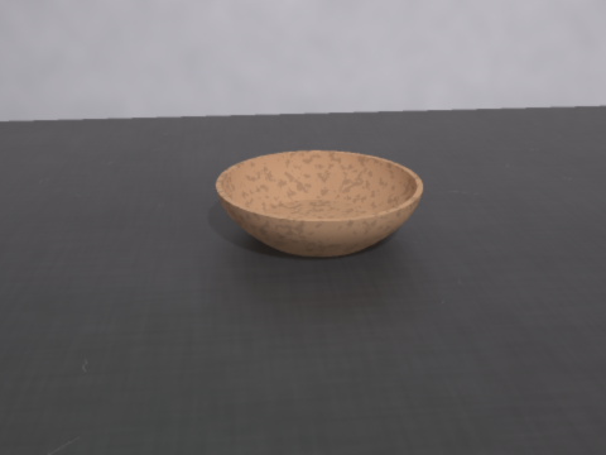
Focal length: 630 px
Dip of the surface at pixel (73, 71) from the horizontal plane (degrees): 90
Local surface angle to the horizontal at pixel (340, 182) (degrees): 50
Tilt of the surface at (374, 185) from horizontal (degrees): 53
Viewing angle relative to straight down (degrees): 66
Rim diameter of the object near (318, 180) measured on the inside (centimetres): 8.4
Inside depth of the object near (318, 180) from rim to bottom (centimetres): 2.0
